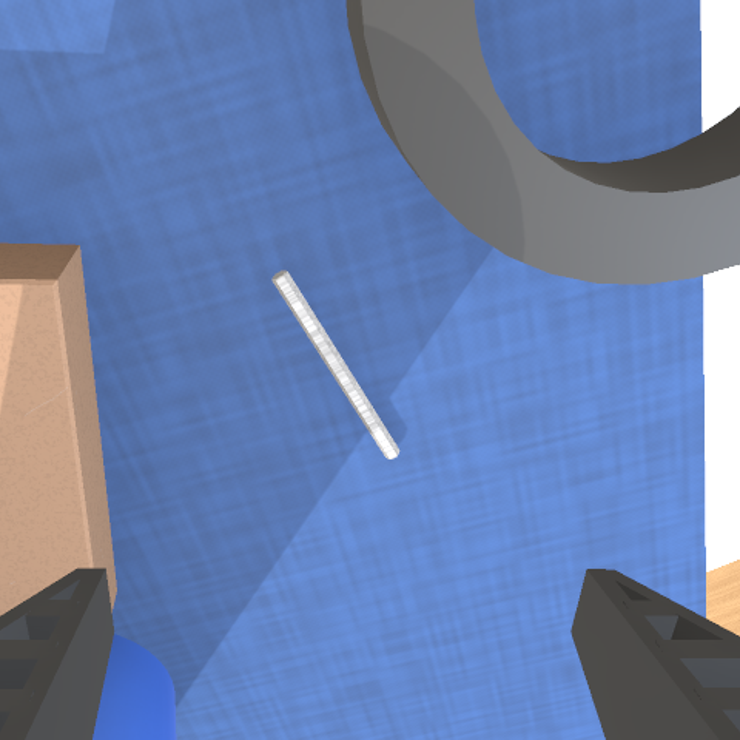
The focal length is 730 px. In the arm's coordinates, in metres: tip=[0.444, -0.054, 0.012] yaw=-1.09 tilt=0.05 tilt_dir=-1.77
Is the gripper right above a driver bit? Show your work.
Driver bit: pixel (335, 363)
Spot straight below the gripper: (315, 386)
Error right in the image ≈ 0.004 m
Error up in the image ≈ 0.008 m
Image right, in the arm's axes = (cos(yaw), sin(yaw)) = (cos(-1.09), sin(-1.09)) = (0.462, -0.887)
Image up, in the arm's axes = (-sin(yaw), cos(yaw)) = (0.887, 0.462)
Move = error right × image right + error up × image up = 0.004 × (0.462, -0.887) + 0.008 × (0.887, 0.462) = (0.009, 0.000) m
Goal = tip + move = (0.444, -0.054) + (0.009, 0.000) = (0.453, -0.054) m
Distance to move = √(0.009² + 0.000²) = 0.009 m
Lined up (within 0.02 m)? 0.009 < 0.02, so yes
